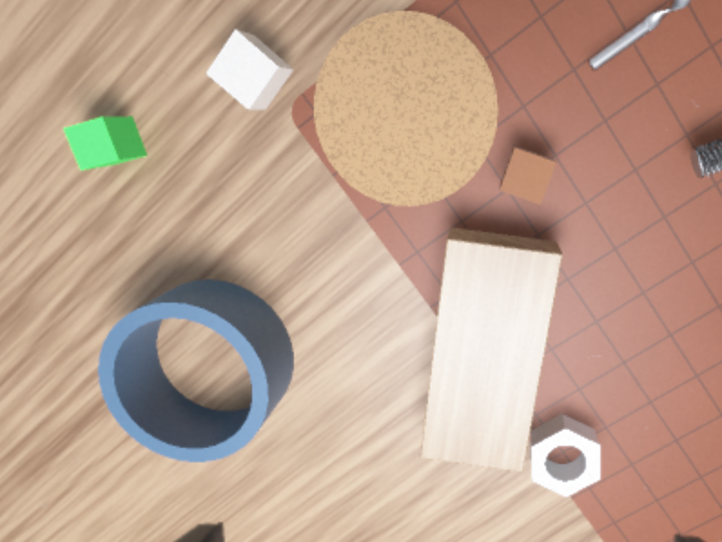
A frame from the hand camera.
Seen from the camera, the block located at (488,347) lies at a depth of 33.8cm.
Seen from the camera, the cube located at (526,174) lies at a depth of 32.6cm.
The camera depth at the coaster located at (405,107) is 34.8cm.
Judging by eye, the nut located at (565,472) is 37.2cm from the camera.
Of the spot at (298,434) and the spot at (692,203), the shallower in depth is the spot at (692,203).
Between the spot at (73,503) and the spot at (592,240), the more distant from the lens is the spot at (73,503).
